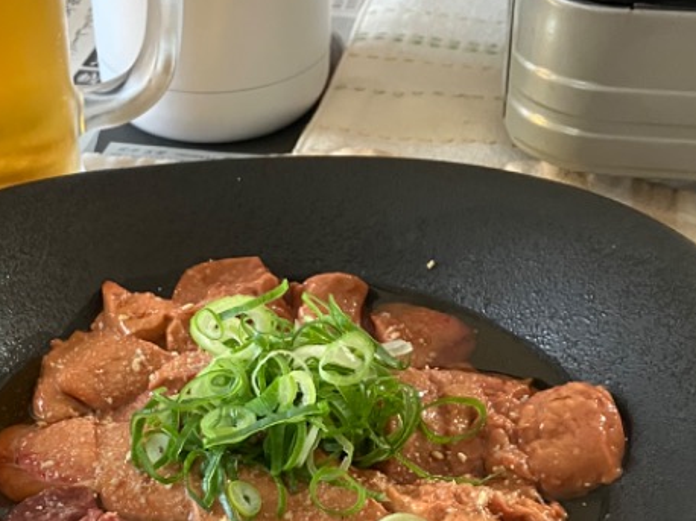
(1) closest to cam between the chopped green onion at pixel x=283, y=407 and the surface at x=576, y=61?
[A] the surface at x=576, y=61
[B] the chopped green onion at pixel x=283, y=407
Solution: [B] the chopped green onion at pixel x=283, y=407
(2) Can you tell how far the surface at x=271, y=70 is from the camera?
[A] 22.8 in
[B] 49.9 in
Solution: [A] 22.8 in
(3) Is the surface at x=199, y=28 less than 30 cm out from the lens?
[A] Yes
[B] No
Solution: [B] No
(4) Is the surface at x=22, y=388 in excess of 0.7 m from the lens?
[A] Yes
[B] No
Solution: [B] No
